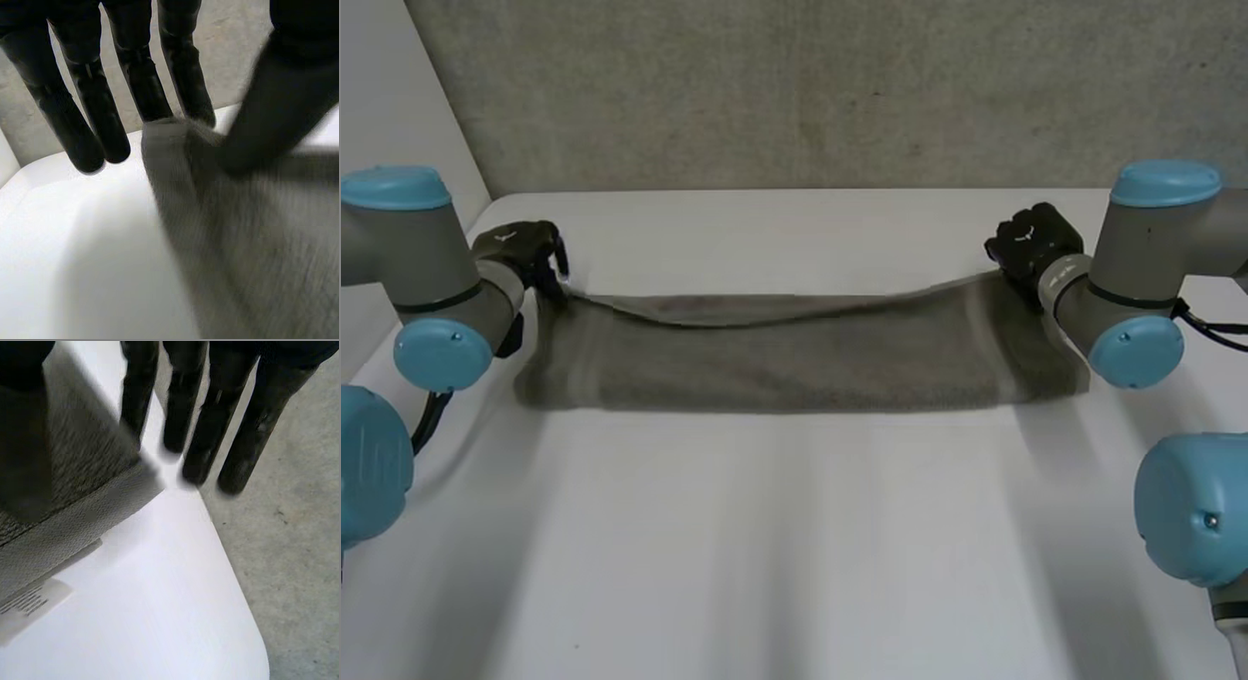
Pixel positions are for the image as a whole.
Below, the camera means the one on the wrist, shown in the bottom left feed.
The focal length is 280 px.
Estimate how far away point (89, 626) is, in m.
0.181
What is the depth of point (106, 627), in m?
0.193
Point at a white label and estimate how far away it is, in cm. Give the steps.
Location: (21, 605)
Endpoints: (18, 596), (33, 622)
Apparent size = sqrt((33 - 18)^2 + (622 - 596)^2) = 30 px
Real size: about 1.6 cm
Depth = focal length * real size / apparent size = 280 * 1.6 / 30 = 14.9 cm
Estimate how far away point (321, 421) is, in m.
0.394
